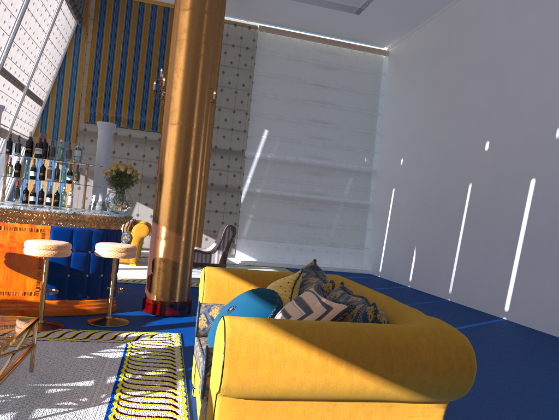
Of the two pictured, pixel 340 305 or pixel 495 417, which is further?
pixel 495 417

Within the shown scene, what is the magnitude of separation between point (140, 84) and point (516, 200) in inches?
326

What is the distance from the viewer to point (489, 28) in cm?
850

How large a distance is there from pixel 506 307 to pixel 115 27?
982cm

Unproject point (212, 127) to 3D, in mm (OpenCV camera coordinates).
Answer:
(-1603, -1796, 9963)

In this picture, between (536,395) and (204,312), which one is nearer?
(204,312)

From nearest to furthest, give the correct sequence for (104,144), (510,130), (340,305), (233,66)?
(340,305) → (104,144) → (510,130) → (233,66)

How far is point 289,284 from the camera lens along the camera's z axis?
9.22ft

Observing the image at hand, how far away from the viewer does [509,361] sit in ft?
16.0

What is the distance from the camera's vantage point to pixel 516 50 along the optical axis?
778cm

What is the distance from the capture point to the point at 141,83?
1107 centimetres

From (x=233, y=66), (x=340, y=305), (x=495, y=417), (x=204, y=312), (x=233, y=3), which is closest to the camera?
(x=340, y=305)

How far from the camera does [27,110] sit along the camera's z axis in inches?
385

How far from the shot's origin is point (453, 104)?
9385 mm

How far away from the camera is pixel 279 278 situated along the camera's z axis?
331 cm

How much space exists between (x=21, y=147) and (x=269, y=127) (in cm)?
671

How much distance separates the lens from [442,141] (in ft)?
31.6

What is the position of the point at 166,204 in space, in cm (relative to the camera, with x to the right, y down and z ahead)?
(-135, -11, 530)

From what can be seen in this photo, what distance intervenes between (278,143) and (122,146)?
3658 mm

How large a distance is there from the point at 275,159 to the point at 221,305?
29.8 feet

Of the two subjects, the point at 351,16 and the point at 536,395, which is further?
the point at 351,16

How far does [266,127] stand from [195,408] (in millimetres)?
9433

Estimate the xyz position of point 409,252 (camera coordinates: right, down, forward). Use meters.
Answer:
(2.59, 0.81, 10.47)
